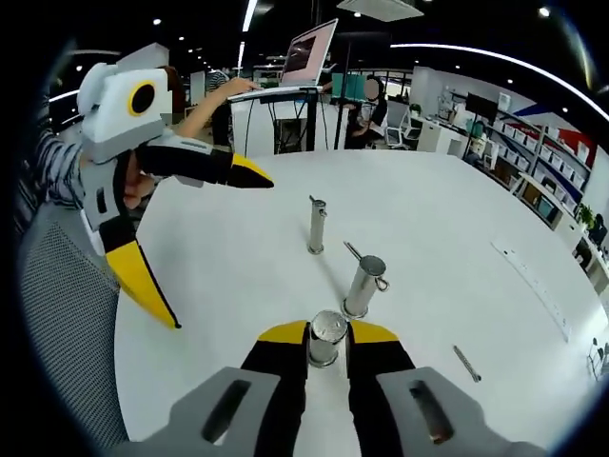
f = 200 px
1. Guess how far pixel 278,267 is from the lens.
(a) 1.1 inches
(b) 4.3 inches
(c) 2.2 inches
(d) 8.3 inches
(d)
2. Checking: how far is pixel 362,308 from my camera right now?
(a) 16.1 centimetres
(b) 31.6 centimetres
(a)
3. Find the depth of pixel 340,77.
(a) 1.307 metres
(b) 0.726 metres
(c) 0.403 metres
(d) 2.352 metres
(a)
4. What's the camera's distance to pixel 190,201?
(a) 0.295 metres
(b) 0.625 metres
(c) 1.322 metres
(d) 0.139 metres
(a)
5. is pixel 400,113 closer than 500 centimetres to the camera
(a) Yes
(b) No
(a)
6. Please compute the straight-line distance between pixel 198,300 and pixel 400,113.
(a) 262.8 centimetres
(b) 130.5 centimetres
(a)
